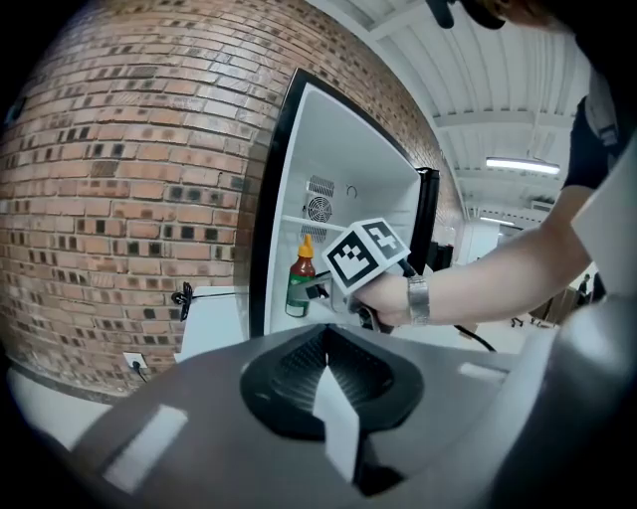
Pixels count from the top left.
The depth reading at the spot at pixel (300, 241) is 43 cm.
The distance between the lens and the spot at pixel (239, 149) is 41 cm.
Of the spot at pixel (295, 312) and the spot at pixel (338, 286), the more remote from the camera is the spot at pixel (295, 312).
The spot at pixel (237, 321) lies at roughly 34 cm from the camera.
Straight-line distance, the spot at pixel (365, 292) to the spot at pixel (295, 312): 18 cm.
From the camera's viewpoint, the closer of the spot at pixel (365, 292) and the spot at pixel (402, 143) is the spot at pixel (365, 292).
